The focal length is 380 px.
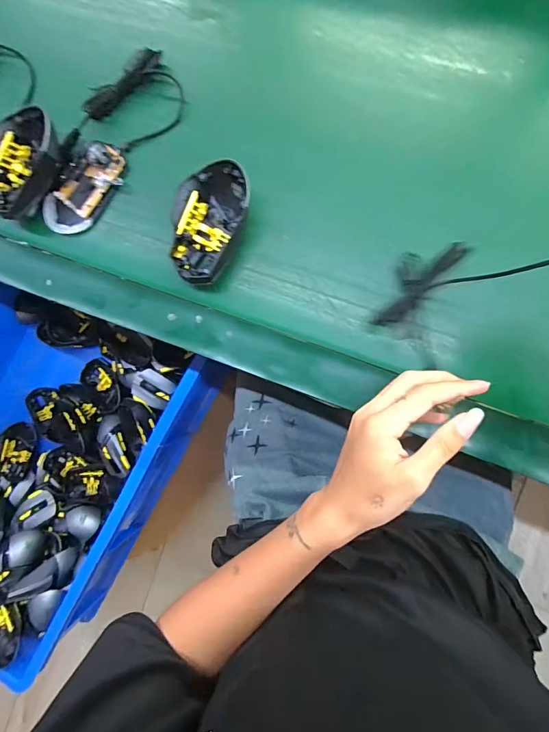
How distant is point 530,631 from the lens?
1.272ft

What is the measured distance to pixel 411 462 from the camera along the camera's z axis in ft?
0.876

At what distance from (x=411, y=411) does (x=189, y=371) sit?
38.7cm

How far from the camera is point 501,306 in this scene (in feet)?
2.010

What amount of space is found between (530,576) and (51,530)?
1.167 metres

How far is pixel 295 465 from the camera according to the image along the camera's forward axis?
483 millimetres

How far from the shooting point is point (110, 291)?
0.426m

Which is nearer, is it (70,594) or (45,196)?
(45,196)

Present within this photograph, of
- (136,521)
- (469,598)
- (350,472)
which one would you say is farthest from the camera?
(136,521)

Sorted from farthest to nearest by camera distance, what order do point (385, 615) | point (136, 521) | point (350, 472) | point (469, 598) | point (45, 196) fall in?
point (136, 521) > point (45, 196) > point (469, 598) > point (385, 615) > point (350, 472)

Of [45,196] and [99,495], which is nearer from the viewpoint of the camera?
[45,196]

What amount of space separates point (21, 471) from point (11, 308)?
328mm

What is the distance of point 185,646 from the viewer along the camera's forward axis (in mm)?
314

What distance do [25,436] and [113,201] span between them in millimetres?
575

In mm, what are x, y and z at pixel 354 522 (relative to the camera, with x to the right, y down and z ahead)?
(59, 115, 279)

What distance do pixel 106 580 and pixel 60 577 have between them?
4.48 inches

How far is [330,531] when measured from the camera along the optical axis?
11.27 inches

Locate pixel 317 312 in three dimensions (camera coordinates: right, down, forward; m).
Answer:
(0.045, -0.056, 0.395)

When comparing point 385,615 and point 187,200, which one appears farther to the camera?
point 187,200

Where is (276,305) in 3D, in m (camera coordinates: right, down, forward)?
(0.003, -0.064, 0.404)

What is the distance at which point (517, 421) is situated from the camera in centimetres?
36.6

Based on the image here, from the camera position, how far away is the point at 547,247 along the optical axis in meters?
0.555

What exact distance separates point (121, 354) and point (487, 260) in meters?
0.631
